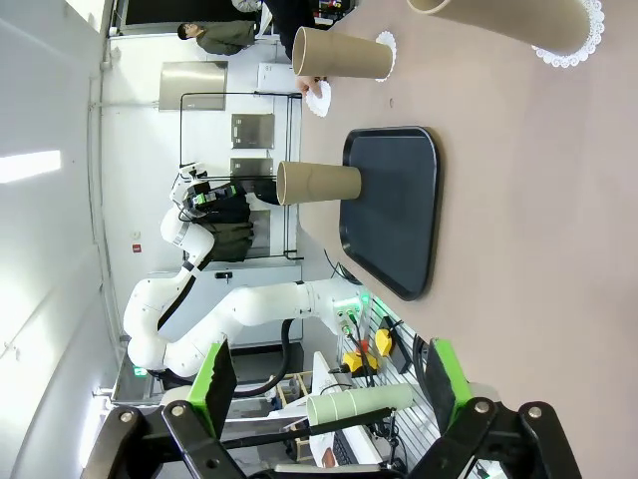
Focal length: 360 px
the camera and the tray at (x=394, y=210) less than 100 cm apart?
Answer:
yes
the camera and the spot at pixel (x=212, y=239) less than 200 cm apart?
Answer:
yes
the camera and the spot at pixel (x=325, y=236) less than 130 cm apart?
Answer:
yes
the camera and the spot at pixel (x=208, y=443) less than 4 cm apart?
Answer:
no
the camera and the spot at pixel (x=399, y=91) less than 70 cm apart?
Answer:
yes
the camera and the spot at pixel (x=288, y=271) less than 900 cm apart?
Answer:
yes
